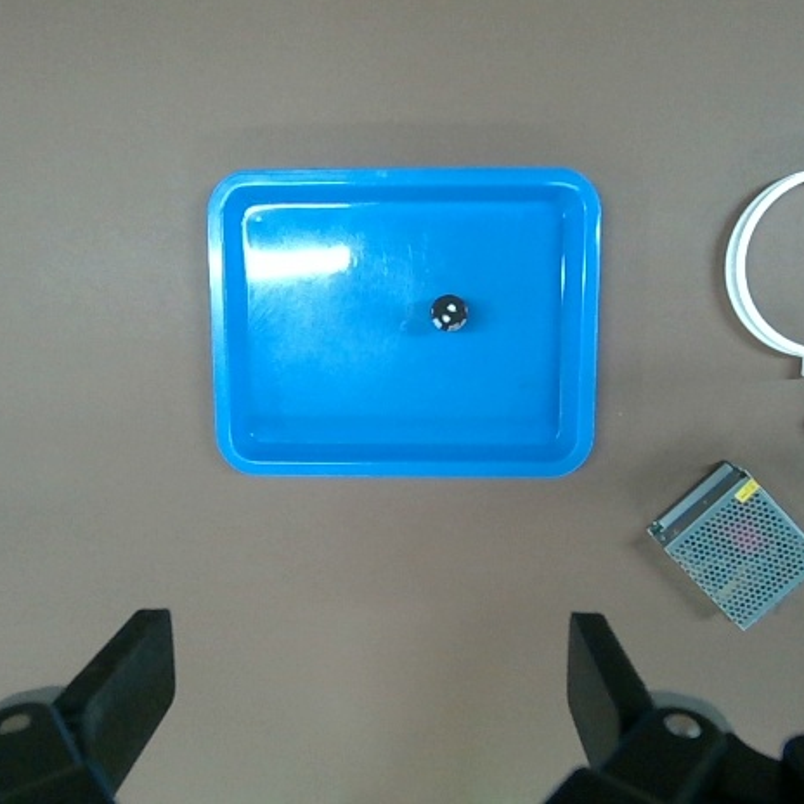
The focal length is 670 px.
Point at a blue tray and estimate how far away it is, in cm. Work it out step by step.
Position in the image: (340, 378)
Endpoints: (212, 322), (596, 322)
Size in pixels = 596 - 212 = 384 px
Actual size ≈ 33.5 cm
Depth = focal length · actual size / size in pixels = 670 · 33.5 / 384 = 58.5 cm
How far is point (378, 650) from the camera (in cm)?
65.5
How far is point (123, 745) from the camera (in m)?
0.127
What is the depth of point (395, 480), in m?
0.630
